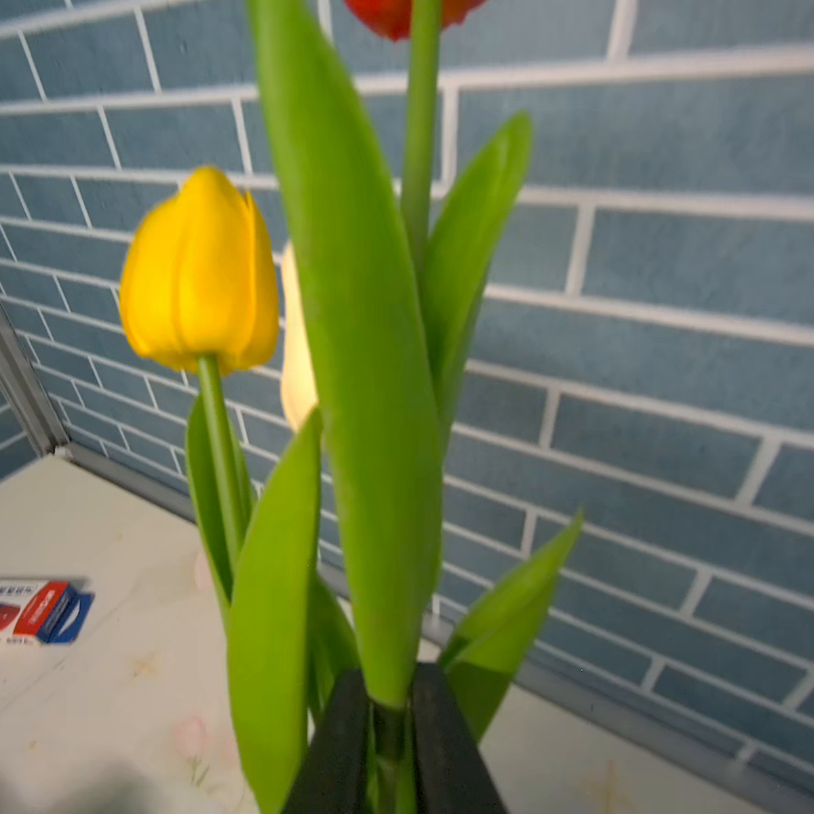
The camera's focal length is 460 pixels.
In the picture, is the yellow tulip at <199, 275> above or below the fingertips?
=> above
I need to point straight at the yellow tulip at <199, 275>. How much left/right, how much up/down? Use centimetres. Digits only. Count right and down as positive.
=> [-4.1, -7.0]
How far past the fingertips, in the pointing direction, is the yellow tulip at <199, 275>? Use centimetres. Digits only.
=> 4.2
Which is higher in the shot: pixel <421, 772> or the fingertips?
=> the fingertips
